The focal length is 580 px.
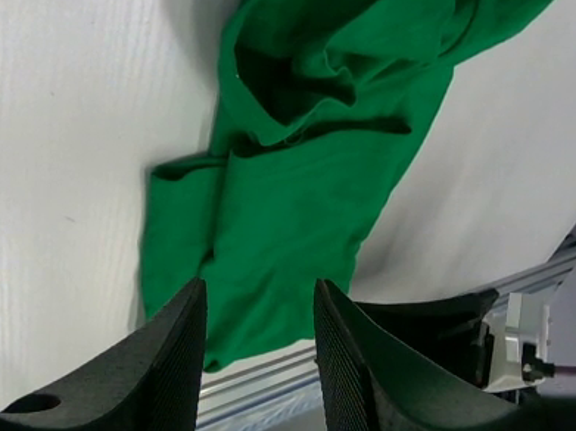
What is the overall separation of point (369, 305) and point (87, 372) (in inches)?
17.83

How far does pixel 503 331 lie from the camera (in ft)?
1.454

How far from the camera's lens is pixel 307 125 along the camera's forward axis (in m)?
0.332

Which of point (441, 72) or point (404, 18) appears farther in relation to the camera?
point (441, 72)

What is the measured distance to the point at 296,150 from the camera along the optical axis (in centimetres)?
32.9

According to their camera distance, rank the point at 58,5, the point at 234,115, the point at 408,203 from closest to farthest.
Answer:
the point at 58,5
the point at 234,115
the point at 408,203

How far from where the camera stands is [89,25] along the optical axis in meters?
0.246

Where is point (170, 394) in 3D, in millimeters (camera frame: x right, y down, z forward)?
(-18, 27, 87)

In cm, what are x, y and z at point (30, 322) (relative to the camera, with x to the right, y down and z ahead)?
(-15.6, 6.5, 34.3)

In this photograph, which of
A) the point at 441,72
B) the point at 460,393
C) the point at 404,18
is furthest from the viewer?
the point at 441,72

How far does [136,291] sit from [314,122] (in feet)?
0.529

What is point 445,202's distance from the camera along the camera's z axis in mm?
531

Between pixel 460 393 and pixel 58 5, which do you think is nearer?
pixel 460 393

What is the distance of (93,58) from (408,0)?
0.143 m

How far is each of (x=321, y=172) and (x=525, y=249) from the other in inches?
18.57

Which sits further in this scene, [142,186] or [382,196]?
[382,196]

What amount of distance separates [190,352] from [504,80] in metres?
0.410

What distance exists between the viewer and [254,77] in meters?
0.284

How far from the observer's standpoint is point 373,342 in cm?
9.8

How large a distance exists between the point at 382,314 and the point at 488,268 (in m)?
0.259

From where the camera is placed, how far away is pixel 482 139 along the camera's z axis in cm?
49.2

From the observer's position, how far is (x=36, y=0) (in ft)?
0.745

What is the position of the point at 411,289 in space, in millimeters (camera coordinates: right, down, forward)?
(131, 78, 619)
